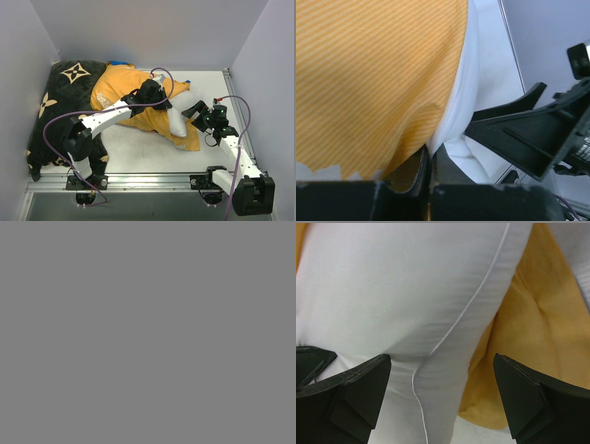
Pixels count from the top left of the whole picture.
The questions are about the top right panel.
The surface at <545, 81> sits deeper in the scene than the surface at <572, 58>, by 0.32 meters.
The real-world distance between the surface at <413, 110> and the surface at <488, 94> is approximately 0.38 meters.
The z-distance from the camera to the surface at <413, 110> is 0.11 meters.
